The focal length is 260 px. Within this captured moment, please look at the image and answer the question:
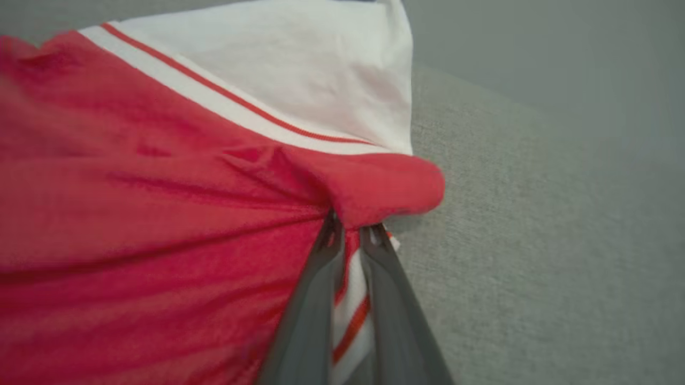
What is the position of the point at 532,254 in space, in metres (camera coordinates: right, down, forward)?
(0.091, 0.030, 0.124)

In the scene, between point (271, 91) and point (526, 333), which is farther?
point (271, 91)

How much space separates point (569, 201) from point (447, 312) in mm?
116

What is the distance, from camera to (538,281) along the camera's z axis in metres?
0.117

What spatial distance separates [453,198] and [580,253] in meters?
0.075

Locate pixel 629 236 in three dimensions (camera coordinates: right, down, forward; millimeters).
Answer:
(174, 27, 151)

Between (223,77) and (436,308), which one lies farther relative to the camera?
(223,77)

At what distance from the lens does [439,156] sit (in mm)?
144

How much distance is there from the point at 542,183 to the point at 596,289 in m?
0.062

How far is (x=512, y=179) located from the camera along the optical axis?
15.0 centimetres

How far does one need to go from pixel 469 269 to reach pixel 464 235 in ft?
0.051

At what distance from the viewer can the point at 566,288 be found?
0.119m

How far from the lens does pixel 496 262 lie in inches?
4.58

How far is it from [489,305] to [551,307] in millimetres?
33

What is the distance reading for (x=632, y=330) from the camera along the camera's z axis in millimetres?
116

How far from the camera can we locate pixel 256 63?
0.479 feet

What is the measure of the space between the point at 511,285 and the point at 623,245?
9.5cm

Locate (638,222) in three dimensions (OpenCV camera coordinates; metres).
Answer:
(0.191, 0.020, 0.160)

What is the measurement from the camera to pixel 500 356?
0.096 m

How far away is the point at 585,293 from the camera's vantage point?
0.120 m
